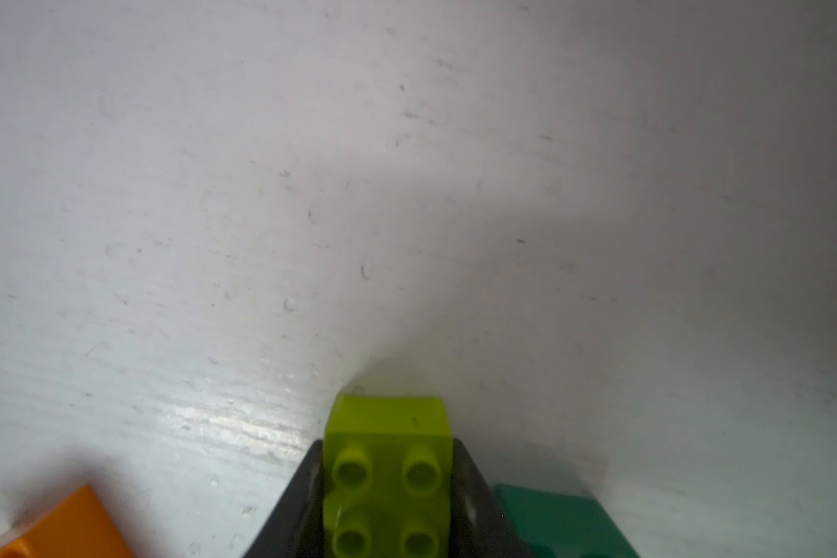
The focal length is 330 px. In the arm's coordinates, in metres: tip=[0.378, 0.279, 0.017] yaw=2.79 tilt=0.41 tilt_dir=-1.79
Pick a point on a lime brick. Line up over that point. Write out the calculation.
Lime brick: pixel (387, 480)
Spot straight below the gripper: (388, 458)
Offset right in the picture ≈ 0.001 m
Offset up in the picture ≈ 0.005 m (measured in the arm's xy plane; from this camera angle, the point appears below the landing spot)
Picture right, in the arm's axes = (cos(yaw), sin(yaw)) = (cos(2.79), sin(2.79)) = (-0.939, 0.344)
Picture up, in the arm's axes = (-sin(yaw), cos(yaw)) = (-0.344, -0.939)
Move = offset right × picture right + offset up × picture up = 0.001 × (-0.939, 0.344) + 0.005 × (-0.344, -0.939) = (-0.003, -0.004) m
Target = tip + move = (0.378, 0.279) + (-0.003, -0.004) = (0.375, 0.275) m
Distance to move = √((-0.003)² + (-0.004)²) = 0.005 m
Lined up before the move (within 0.02 m)? 0.005 < 0.02, so yes
